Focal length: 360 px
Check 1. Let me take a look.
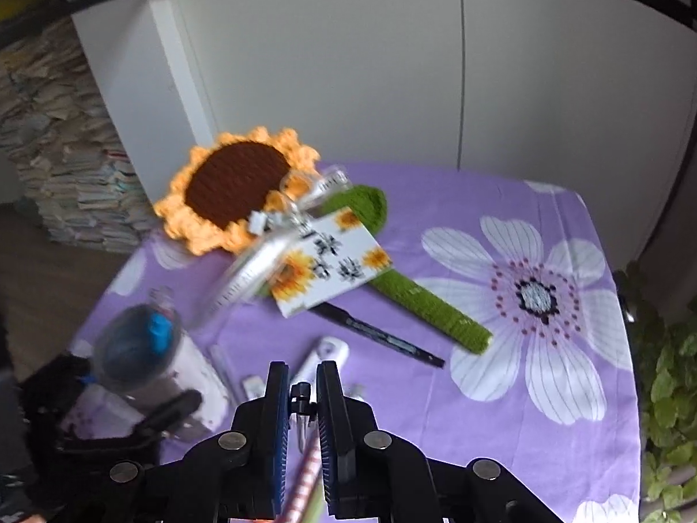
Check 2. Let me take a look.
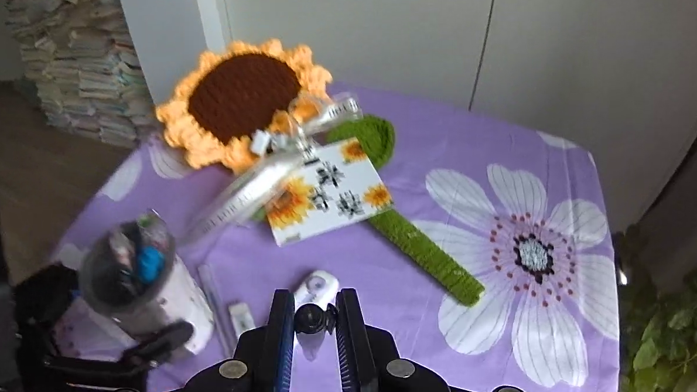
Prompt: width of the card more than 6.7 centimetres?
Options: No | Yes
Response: Yes

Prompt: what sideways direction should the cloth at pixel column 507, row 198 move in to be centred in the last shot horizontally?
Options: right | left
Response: left

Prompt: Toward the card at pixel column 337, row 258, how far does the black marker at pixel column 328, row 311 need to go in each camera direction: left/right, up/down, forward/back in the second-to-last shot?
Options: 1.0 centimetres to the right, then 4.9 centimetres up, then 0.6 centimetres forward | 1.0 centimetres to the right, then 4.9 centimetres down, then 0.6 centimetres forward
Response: 1.0 centimetres to the right, then 4.9 centimetres up, then 0.6 centimetres forward

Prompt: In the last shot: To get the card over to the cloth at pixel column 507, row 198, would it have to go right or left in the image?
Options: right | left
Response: right

